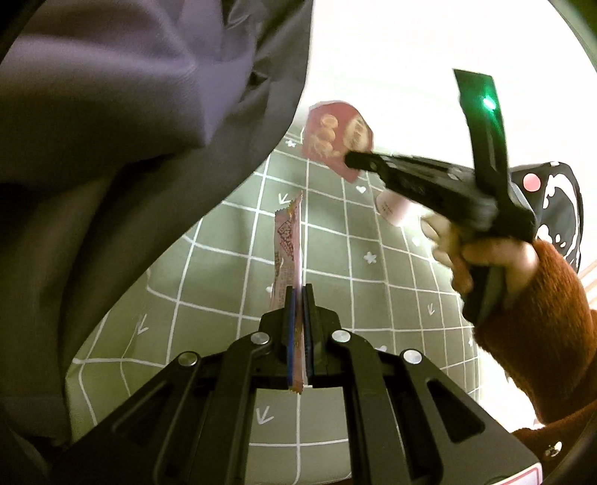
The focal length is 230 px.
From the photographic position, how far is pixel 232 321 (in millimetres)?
151

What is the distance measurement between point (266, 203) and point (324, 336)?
15.7 centimetres

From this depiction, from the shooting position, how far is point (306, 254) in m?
0.203

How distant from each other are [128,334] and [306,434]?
144mm

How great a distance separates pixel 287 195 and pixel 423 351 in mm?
217

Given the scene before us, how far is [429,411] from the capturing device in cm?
4.1

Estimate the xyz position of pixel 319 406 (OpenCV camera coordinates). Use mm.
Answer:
(17, 123, 136)

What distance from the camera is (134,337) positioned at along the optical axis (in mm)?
117

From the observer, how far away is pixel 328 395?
0.143 meters

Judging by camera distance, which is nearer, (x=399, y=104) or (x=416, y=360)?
(x=416, y=360)

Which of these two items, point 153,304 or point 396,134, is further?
point 396,134

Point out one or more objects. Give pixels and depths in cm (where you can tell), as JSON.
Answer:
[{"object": "pink snack wrapper", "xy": [287, 239]}, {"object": "black patterned bag", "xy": [556, 202]}, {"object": "green checked bedsheet", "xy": [231, 299], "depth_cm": 16.0}, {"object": "dark purple-grey garment", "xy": [112, 149]}, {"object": "red packet", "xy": [332, 138]}]

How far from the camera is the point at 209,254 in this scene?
17.1 cm

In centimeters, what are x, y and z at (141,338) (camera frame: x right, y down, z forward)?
(-10.5, 6.7, 11.9)

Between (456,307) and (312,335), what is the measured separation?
10.46 inches

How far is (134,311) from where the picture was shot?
0.413ft

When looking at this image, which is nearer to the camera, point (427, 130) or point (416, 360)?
point (416, 360)

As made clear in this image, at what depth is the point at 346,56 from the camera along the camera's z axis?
200 millimetres
